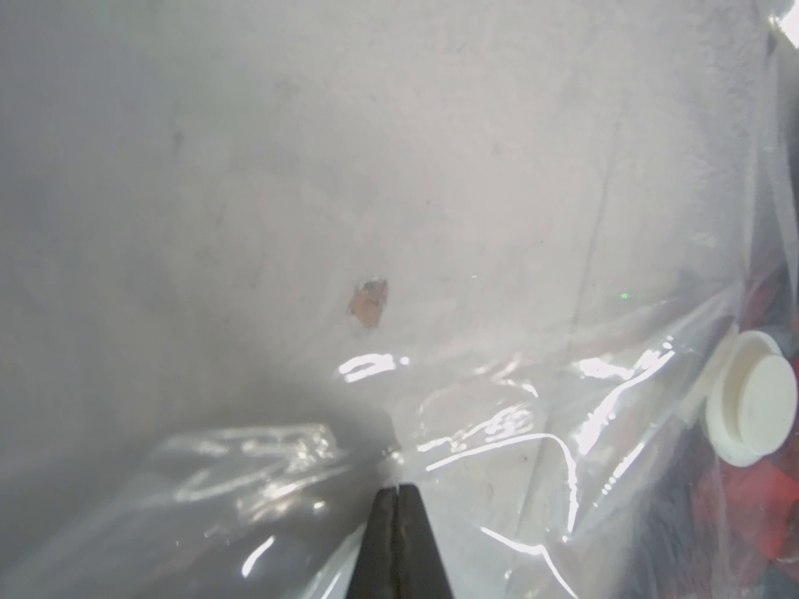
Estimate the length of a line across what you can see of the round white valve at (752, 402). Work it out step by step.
Real size ≈ 5.5 cm
Edges: (727, 462), (777, 343)
Apparent size = √((777 - 727)² + (462 - 343)²) = 129 px
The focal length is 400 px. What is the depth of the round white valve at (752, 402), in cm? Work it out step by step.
Depth = focal length · real size / apparent size = 400 · 5.5 / 129 = 17.1 cm
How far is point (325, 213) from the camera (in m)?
0.080
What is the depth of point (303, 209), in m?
0.077
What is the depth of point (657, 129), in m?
0.135
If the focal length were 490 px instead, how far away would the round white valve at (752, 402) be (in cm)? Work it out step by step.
Depth = focal length · real size / apparent size = 490 · 5.5 / 129 = 20.9 cm
